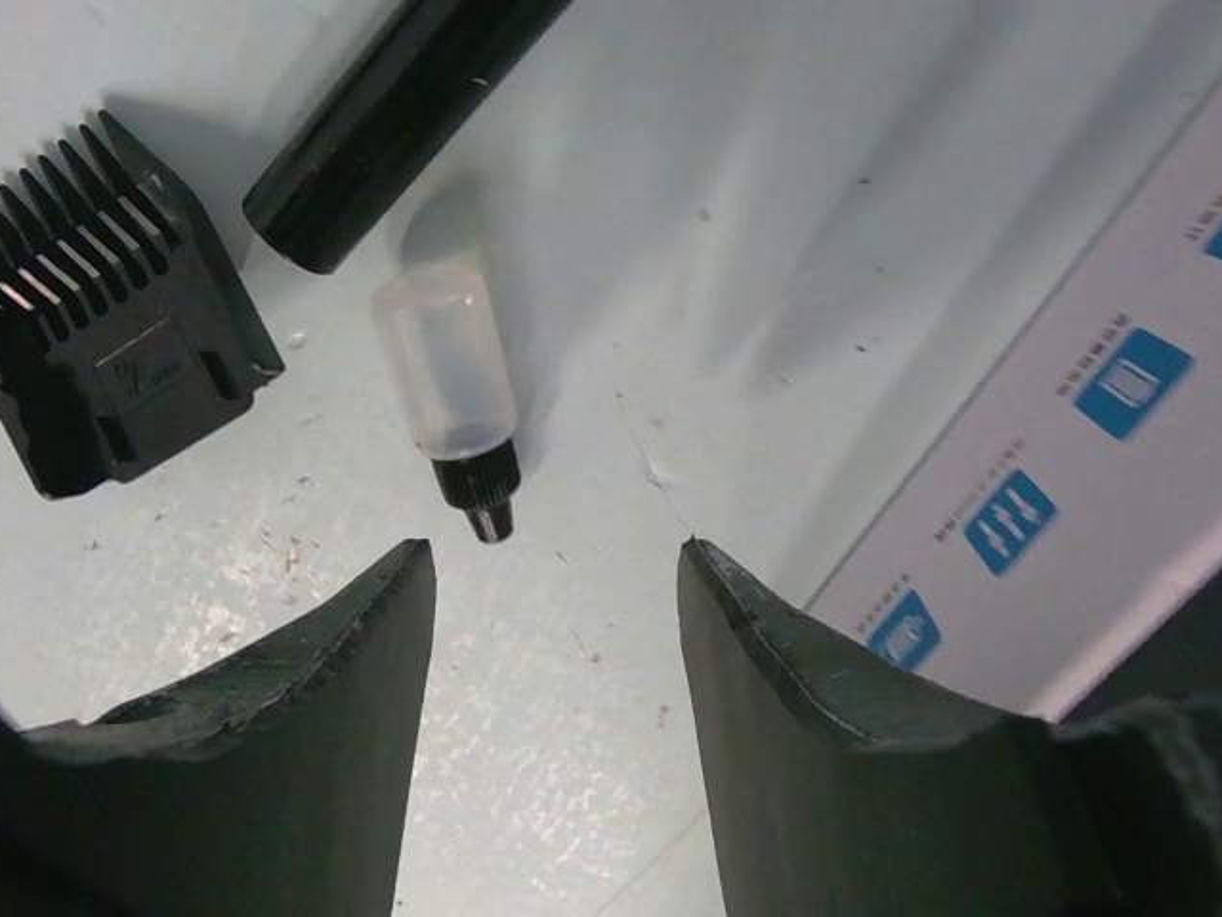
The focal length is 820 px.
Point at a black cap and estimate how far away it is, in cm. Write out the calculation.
Pixel: (482, 478)
Opposite edges: (450, 506), (518, 486)
Span in pixels = √((518 - 450)² + (506 - 486)²) = 71 px
Real span ≈ 1.3 cm
Depth = focal length · real span / span in pixels = 820 · 1.3 / 71 = 15.0 cm
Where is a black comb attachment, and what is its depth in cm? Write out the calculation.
Pixel: (115, 329)
Opposite edges: (22, 169), (176, 452)
Span in pixels = √((176 - 22)² + (452 - 169)²) = 322 px
Real span ≈ 5.3 cm
Depth = focal length · real span / span in pixels = 820 · 5.3 / 322 = 13.5 cm
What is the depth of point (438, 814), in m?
0.225
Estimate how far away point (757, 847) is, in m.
0.091
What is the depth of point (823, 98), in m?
0.137
